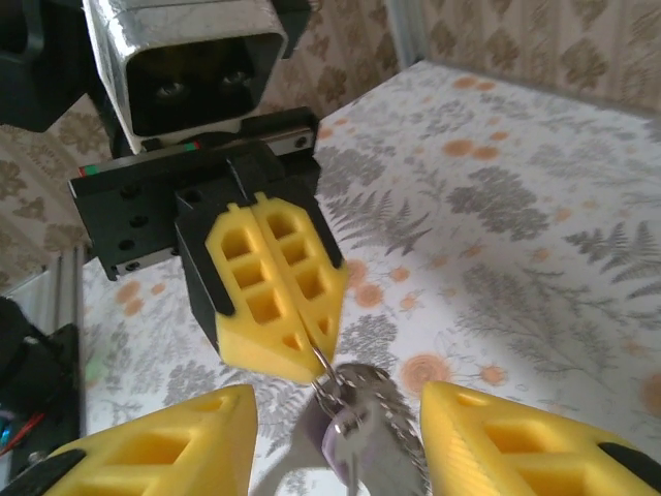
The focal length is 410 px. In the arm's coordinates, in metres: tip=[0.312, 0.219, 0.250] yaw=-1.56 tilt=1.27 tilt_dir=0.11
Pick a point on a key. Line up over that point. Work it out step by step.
Key: at (346, 443)
Going straight down, the gripper lands: below the image
Offset right in the image ≈ -0.015 m
Offset up in the image ≈ 0.012 m
Image right, in the arm's axes = (cos(yaw), sin(yaw)) = (cos(-1.56), sin(-1.56)) = (0.011, -1.000)
Image up, in the arm's axes = (-sin(yaw), cos(yaw)) = (1.000, 0.011)
Move = offset right × image right + offset up × image up = -0.015 × (0.011, -1.000) + 0.012 × (1.000, 0.011) = (0.012, 0.015) m
New position = tip + move = (0.312, 0.219) + (0.012, 0.015) = (0.324, 0.234) m
Distance to move = √(0.012² + 0.015²) = 0.019 m
Lined up before the move (within 0.02 m)? 0.019 < 0.02, so yes
